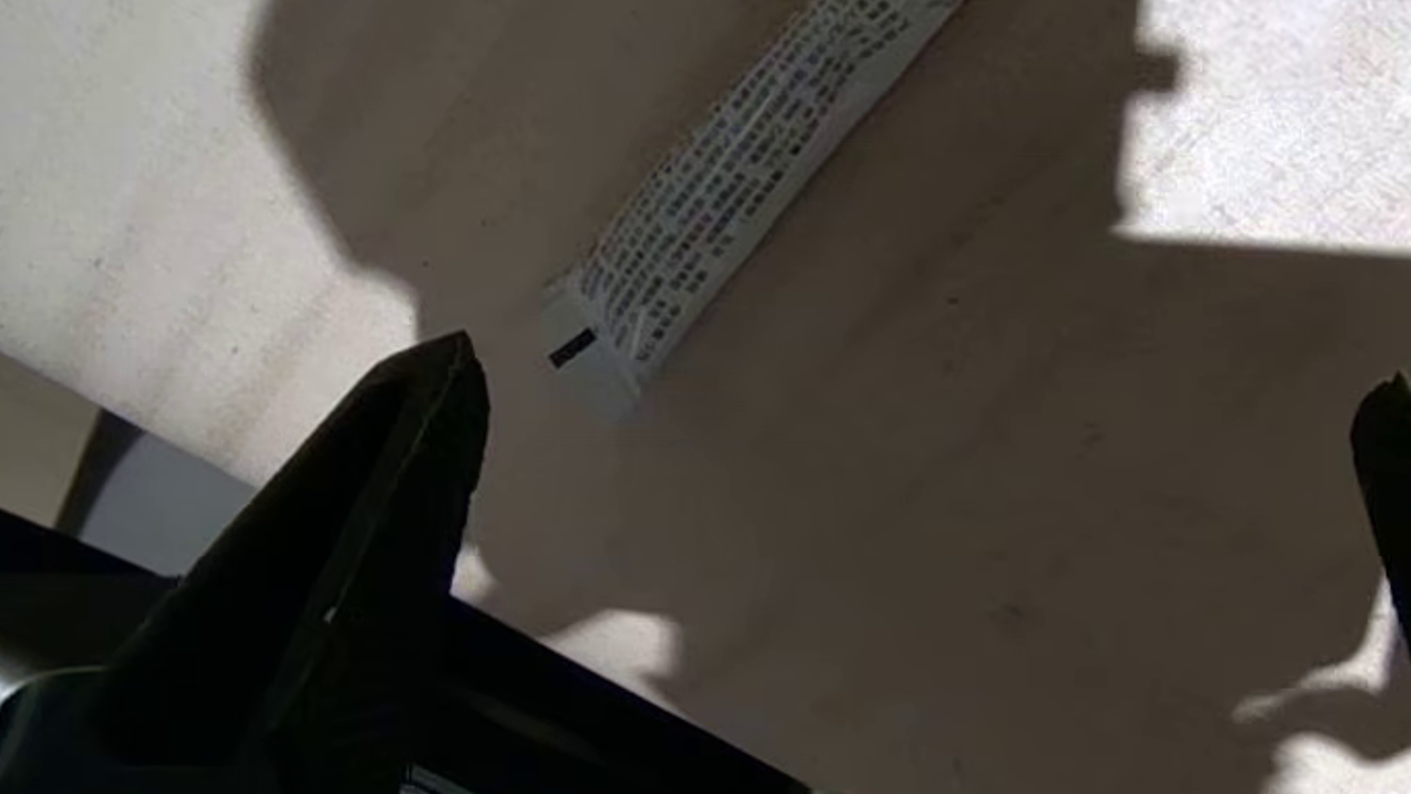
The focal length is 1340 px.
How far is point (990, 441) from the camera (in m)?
0.16
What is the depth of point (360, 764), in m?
0.09
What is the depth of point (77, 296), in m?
0.16
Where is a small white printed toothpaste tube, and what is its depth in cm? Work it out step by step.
Position in the image: (781, 123)
Edges: (742, 76), (833, 151)
Apparent span = √((833 − 742)² + (151 − 76)²) = 118 px
True span ≈ 1.2 cm
Depth = focal length × true span / apparent span = 1340 × 1.2 / 118 = 13.6 cm
